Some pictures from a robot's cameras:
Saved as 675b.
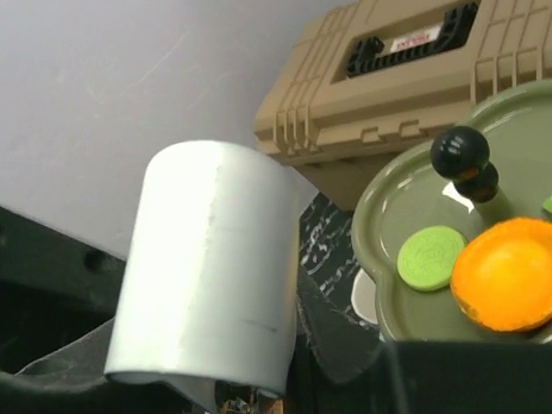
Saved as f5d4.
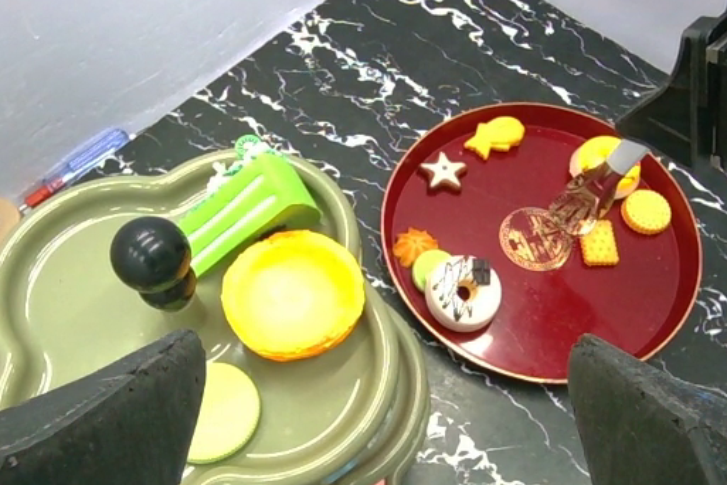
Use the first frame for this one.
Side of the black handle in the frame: right.
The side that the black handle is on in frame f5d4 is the left.
